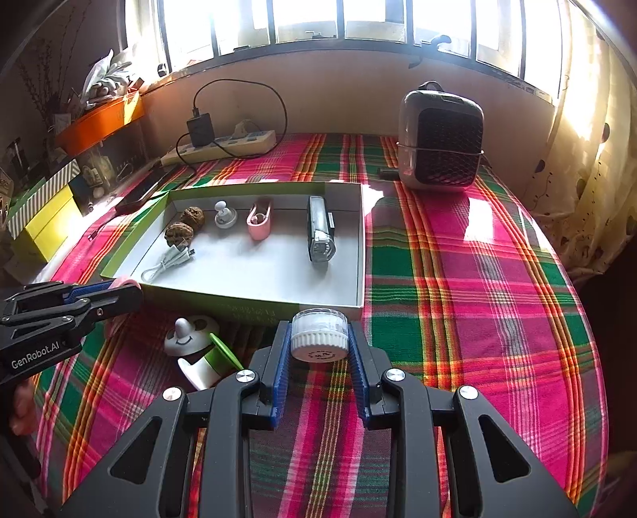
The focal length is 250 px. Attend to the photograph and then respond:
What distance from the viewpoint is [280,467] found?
0.105m

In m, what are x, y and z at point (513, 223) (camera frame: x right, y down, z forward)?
(0.263, -0.058, 0.246)

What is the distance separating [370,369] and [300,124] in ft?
1.732

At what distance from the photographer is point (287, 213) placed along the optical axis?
261 millimetres

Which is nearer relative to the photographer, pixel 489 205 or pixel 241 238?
pixel 241 238

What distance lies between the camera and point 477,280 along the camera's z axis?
189 mm

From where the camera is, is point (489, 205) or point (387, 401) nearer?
point (387, 401)

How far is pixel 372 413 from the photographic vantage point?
0.217ft

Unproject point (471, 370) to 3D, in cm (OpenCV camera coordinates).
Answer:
(10.8, 7.2, 13.5)

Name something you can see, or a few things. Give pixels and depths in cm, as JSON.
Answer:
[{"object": "white ribbed lid", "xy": [319, 336], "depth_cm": 10.2}, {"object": "small heater", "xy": [440, 140], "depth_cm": 23.1}]

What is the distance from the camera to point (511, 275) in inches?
7.44

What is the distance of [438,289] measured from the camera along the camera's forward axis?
185 mm

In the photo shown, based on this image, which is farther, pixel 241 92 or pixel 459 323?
pixel 241 92

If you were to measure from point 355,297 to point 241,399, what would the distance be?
129 millimetres

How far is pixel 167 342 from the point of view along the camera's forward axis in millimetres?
142

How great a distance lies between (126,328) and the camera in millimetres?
171

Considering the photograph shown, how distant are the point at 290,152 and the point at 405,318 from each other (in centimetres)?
35.9

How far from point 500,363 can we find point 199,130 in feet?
1.900
